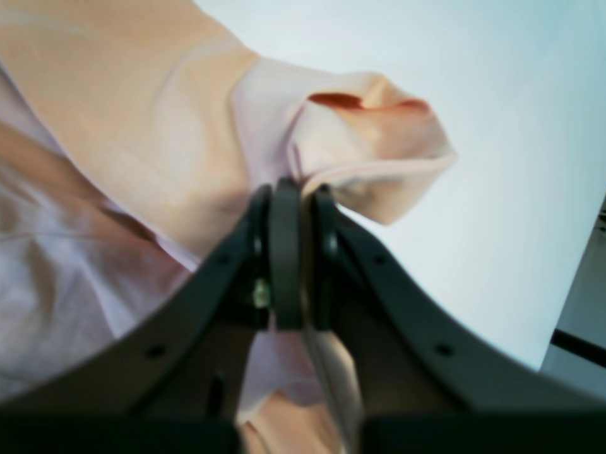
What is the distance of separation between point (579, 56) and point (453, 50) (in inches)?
6.44

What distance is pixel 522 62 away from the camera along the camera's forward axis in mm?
301

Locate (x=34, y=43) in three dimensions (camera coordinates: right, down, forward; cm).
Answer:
(-12.3, -8.4, 15.6)

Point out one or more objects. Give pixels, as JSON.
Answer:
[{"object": "T-shirt", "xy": [87, 158]}]

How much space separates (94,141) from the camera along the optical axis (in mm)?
162

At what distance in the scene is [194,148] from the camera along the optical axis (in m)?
0.16

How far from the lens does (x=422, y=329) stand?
0.208 ft

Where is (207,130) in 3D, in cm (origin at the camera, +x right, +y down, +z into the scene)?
(-4.5, -4.6, 16.3)

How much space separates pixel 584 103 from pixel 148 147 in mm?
409

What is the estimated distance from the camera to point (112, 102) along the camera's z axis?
0.16m

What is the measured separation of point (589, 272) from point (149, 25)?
146.8cm

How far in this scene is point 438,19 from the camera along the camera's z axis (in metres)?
0.26

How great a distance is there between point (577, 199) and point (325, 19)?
32.4 centimetres

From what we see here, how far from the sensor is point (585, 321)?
114.4 centimetres

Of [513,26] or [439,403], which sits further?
[513,26]

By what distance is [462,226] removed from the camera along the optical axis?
0.983ft

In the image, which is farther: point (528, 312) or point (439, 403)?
point (528, 312)

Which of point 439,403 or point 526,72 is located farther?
point 526,72
